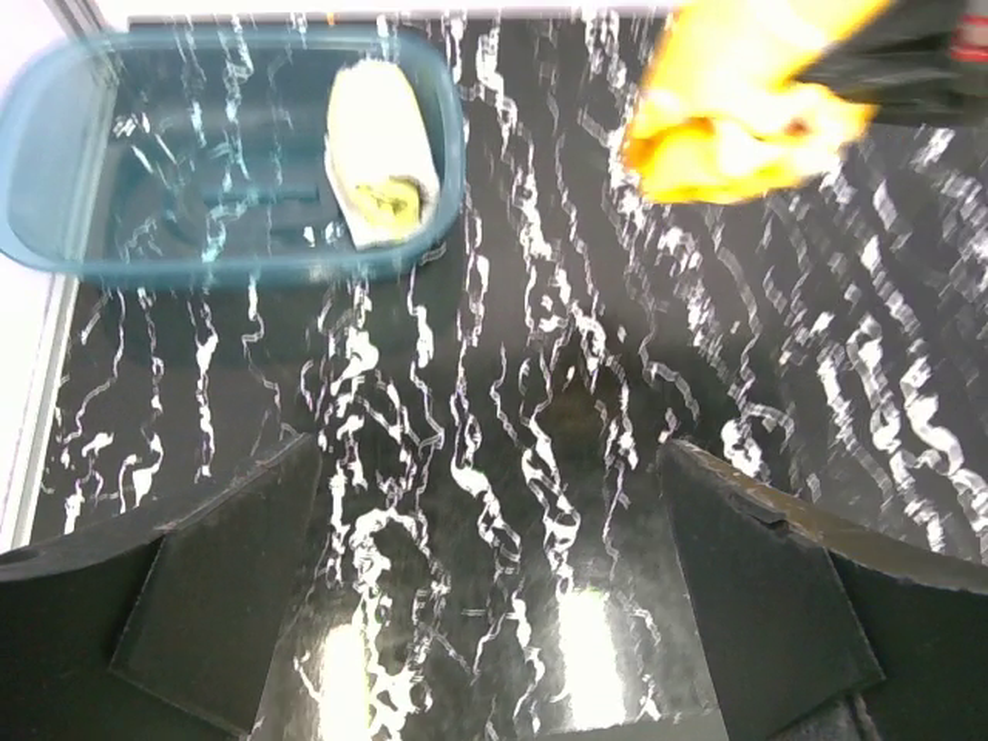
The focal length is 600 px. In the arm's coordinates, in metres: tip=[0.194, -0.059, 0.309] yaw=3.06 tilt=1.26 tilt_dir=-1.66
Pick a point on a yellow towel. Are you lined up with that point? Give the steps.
Yellow towel: pixel (743, 42)
Going straight down, the gripper lands at: (471, 568)
Gap right in the image ≈ 0.102 m
Gap up in the image ≈ 0.184 m
Image right, in the arm's axes = (cos(yaw), sin(yaw)) = (cos(3.06), sin(3.06)) = (-0.997, 0.082)
Image up, in the arm's axes = (-sin(yaw), cos(yaw)) = (-0.082, -0.997)
Move = gap right * image right + gap up * image up = 0.102 * (-0.997, 0.082) + 0.184 * (-0.082, -0.997) = (-0.117, -0.175) m
Goal = tip + move = (0.194, -0.059) + (-0.117, -0.175) = (0.077, -0.234) m
Length of the move = sqrt((-0.117)^2 + (-0.175)^2) = 0.211 m
Lined up (within 0.02 m)? 0.211 >= 0.02, so no
